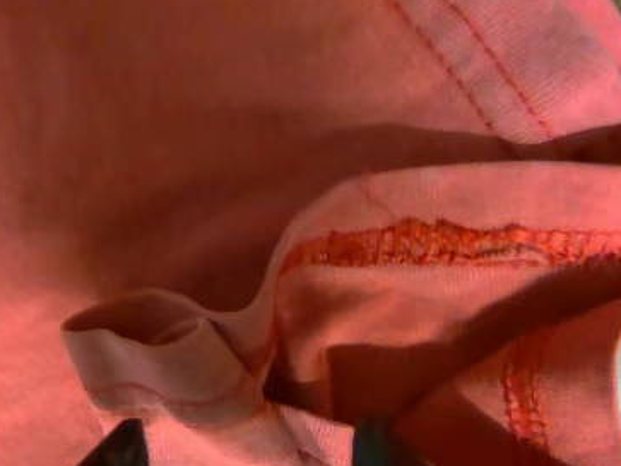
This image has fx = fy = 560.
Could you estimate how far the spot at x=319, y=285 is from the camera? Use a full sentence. From where the picture was taken, the spot at x=319, y=285 is about 10.4 centimetres away.
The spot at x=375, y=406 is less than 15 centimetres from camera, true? Yes.
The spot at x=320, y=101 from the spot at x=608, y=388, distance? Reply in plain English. Straight-line distance, the spot at x=320, y=101 to the spot at x=608, y=388: 7.1 centimetres.
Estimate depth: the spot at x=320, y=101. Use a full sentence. Relative to the camera, the spot at x=320, y=101 sits at a depth of 10.3 centimetres.
